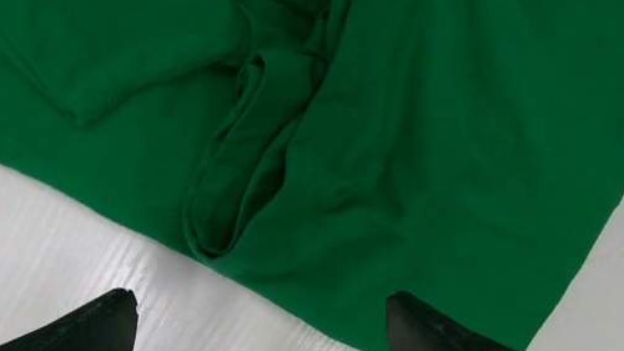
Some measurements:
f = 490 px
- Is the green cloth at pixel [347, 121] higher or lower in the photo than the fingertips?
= higher
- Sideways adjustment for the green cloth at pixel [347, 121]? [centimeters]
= right 3.2
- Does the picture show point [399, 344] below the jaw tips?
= yes
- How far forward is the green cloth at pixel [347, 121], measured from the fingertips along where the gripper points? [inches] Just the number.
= 3.0
